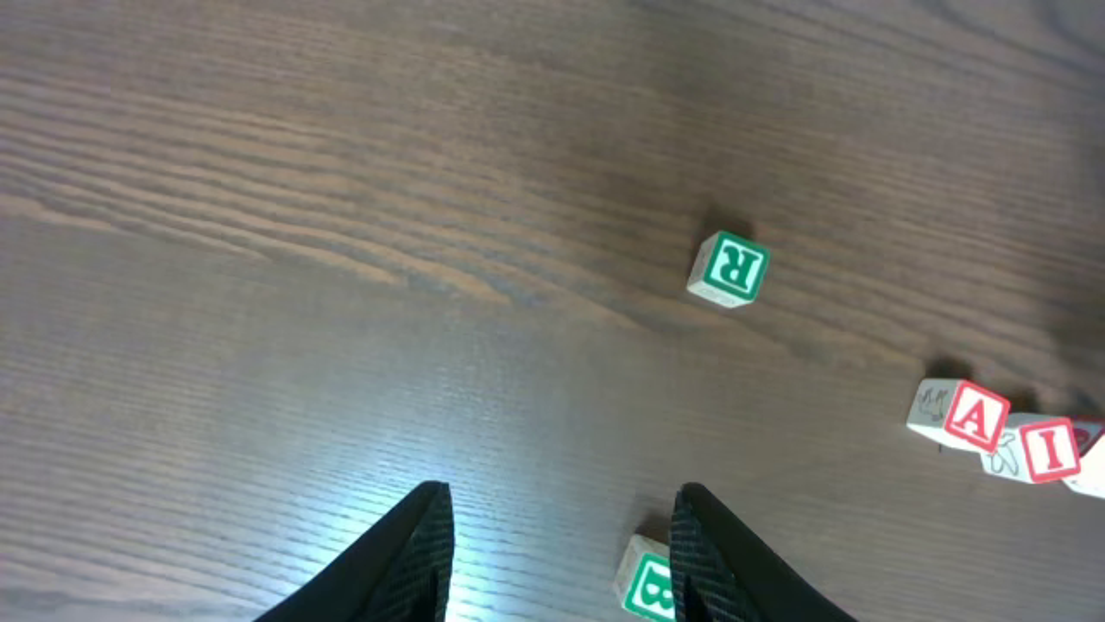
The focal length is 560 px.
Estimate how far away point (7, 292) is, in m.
0.30
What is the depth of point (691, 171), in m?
0.33
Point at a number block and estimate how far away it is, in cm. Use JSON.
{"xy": [957, 412], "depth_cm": 28.9}
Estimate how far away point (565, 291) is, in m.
0.32
